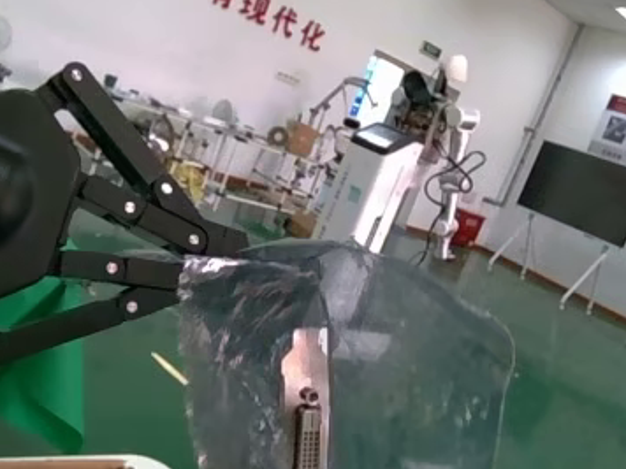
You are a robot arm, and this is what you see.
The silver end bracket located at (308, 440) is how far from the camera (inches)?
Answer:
7 in
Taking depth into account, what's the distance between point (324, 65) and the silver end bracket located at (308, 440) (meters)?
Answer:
6.31 m
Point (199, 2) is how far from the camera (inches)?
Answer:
221 in
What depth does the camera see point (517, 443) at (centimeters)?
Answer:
325 cm
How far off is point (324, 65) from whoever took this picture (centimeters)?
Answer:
629 cm
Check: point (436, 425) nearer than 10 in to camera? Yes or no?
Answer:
yes
